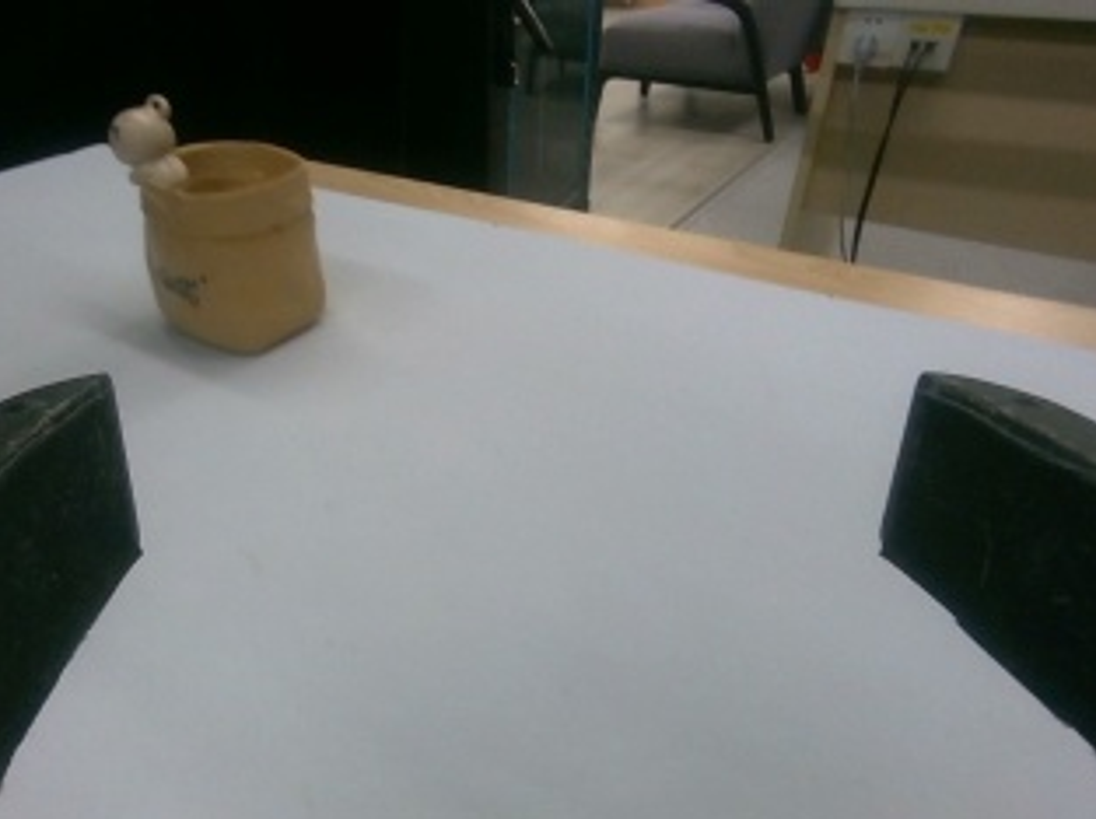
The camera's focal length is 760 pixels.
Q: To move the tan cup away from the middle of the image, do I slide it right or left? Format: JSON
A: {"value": "left"}
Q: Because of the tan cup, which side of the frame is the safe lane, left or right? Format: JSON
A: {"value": "right"}
